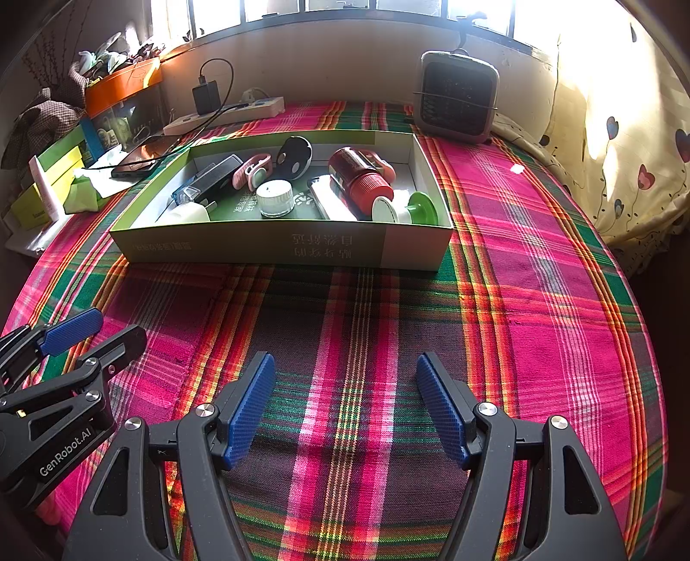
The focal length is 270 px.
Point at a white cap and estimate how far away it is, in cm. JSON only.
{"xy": [274, 195], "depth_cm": 17.5}
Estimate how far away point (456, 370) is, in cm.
11.8
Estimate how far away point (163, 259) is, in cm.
16.1
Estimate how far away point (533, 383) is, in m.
0.109
